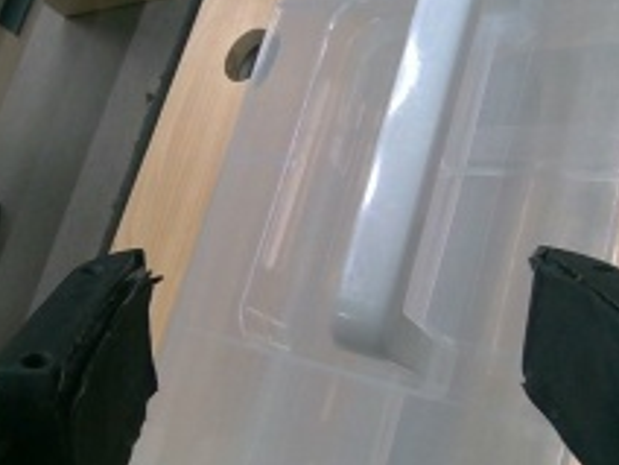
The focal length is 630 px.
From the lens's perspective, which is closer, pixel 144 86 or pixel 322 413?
pixel 322 413

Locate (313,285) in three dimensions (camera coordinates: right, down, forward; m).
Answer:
(0.001, 0.016, 0.197)

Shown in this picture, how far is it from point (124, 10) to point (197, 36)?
139.4 cm

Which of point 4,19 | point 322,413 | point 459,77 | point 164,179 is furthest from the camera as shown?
point 4,19

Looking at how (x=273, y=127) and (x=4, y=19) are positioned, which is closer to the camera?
(x=273, y=127)

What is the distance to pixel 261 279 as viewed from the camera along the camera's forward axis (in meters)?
0.21

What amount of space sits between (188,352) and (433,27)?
130 millimetres

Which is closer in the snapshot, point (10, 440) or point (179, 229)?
point (10, 440)

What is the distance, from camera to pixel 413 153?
0.13 meters

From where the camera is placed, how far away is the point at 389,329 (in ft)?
0.42

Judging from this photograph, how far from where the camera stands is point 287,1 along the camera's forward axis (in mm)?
241

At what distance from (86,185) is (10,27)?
0.42 meters

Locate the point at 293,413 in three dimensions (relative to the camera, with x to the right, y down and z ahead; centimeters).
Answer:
(-0.5, 5.4, 18.5)

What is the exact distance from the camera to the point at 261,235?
0.21 m

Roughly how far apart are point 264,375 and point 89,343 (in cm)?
12.3

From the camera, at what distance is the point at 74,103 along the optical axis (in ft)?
5.88

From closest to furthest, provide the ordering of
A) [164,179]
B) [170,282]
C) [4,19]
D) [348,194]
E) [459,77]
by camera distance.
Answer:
[459,77] → [348,194] → [170,282] → [164,179] → [4,19]

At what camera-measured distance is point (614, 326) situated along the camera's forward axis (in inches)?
3.26

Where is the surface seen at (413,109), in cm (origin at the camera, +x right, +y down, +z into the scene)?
(2.1, -2.5, 13.4)

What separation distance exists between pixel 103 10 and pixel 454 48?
77.24 inches

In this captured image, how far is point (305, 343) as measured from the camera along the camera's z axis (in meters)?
0.19

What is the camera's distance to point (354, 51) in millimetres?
220

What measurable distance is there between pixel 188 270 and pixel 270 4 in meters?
0.37
